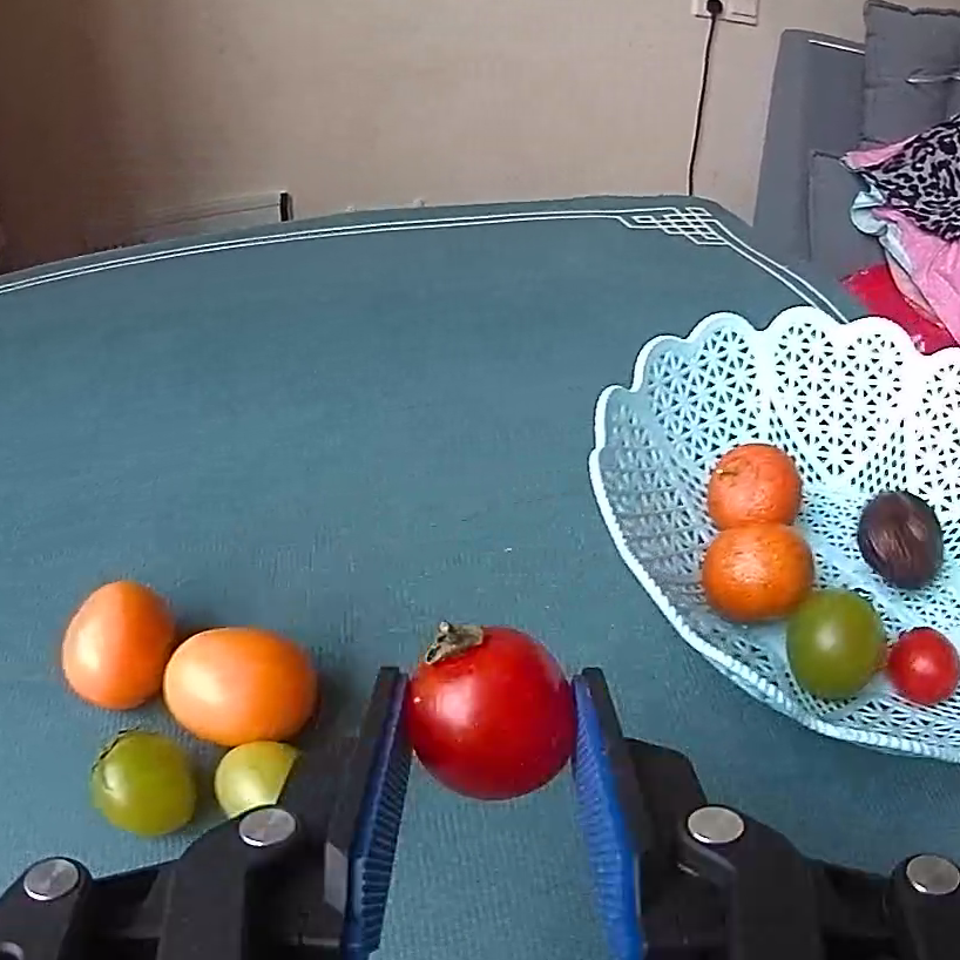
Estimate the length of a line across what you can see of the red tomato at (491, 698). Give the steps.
Physical size: about 2.9 cm
Edge pixels: (485, 798), (496, 627)
Size in the image = sqrt((496 - 485)^2 + (798 - 627)^2) = 171 px
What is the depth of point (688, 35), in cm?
131.0
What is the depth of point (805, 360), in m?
0.299
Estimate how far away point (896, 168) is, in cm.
127.7
